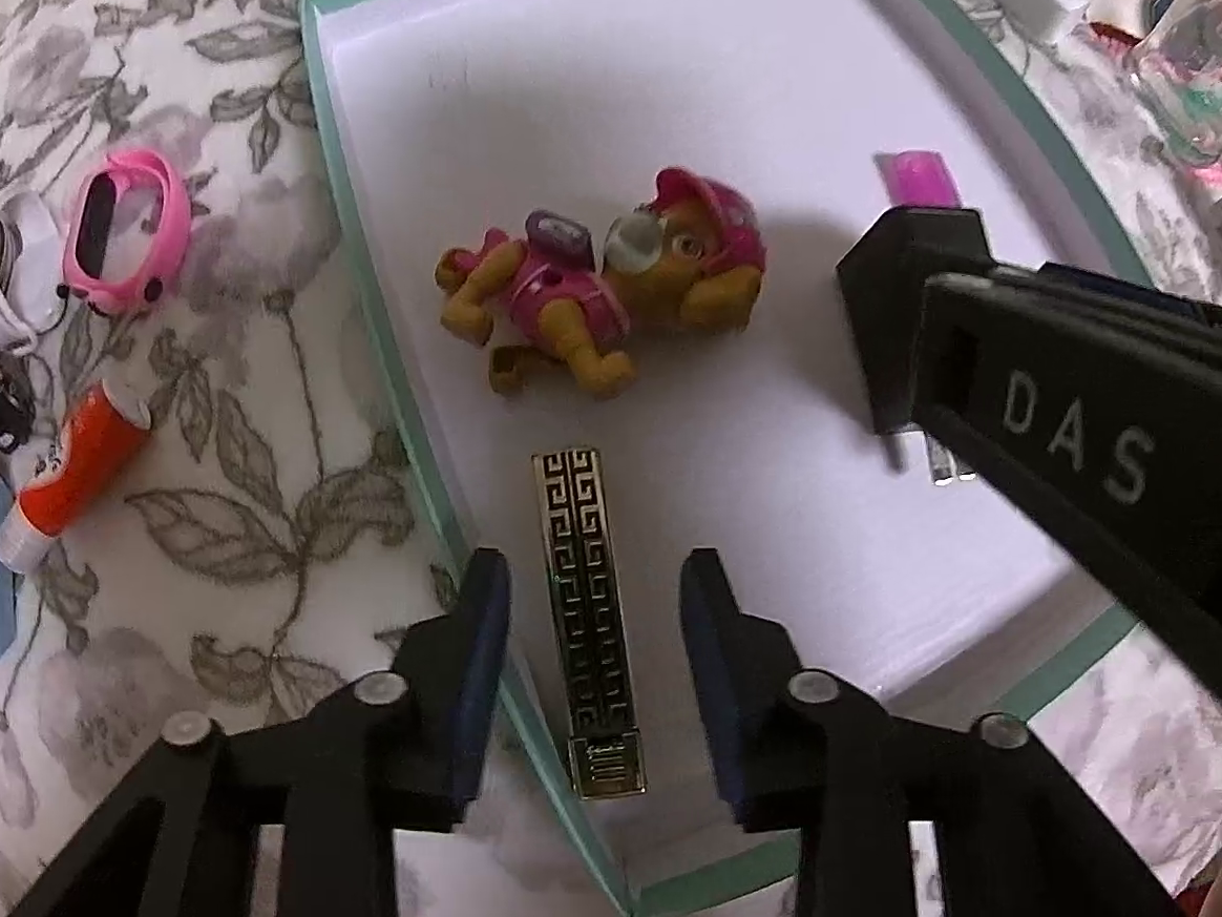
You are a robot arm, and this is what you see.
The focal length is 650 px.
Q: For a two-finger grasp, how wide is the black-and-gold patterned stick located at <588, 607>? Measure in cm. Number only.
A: 1.5
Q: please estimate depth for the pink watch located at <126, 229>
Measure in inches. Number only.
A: 7.2
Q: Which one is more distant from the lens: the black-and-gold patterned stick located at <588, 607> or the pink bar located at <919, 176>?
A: pink bar
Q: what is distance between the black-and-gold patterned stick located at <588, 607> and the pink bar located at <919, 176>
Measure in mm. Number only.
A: 166
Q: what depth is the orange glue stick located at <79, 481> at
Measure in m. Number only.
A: 0.144
